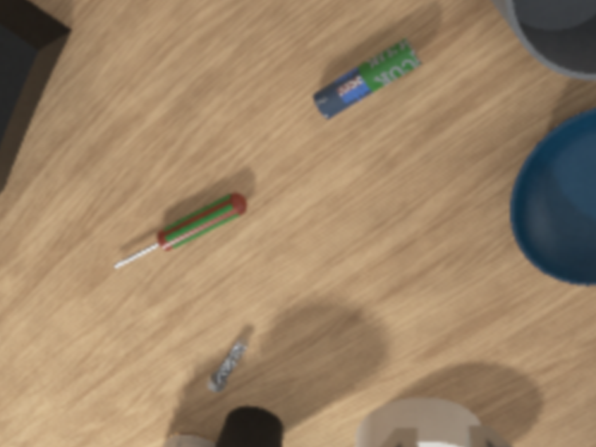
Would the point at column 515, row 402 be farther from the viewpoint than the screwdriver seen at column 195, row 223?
yes

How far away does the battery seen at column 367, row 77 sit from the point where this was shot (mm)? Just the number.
351

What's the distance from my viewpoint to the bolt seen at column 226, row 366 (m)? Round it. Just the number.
0.50

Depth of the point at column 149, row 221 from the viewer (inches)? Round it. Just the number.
18

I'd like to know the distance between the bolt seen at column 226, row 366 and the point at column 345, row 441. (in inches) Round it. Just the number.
5

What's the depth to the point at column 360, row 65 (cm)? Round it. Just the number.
36

